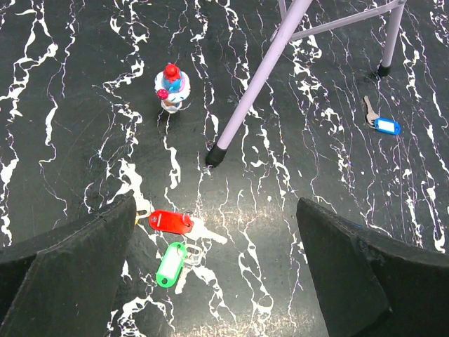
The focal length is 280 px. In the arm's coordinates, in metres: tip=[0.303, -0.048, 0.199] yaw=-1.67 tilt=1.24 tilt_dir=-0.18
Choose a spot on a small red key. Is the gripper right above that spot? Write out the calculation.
Small red key: at (161, 220)
Spot straight below the gripper: (179, 240)
Gap right in the picture: about -0.021 m
Gap up in the picture: about 0.021 m
Picture right, in the arm's axes = (cos(yaw), sin(yaw)) = (cos(-1.67), sin(-1.67)) = (-0.099, -0.995)
Picture up, in the arm's axes = (-sin(yaw), cos(yaw)) = (0.995, -0.099)
Move = gap right * picture right + gap up * picture up = -0.021 * (-0.099, -0.995) + 0.021 * (0.995, -0.099) = (0.023, 0.019) m
New position = tip + move = (0.303, -0.048) + (0.023, 0.019) = (0.326, -0.029) m
Distance to move = sqrt(0.023^2 + 0.019^2) = 0.030 m
Lined up (within 0.02 m)? 0.030 >= 0.02, so no
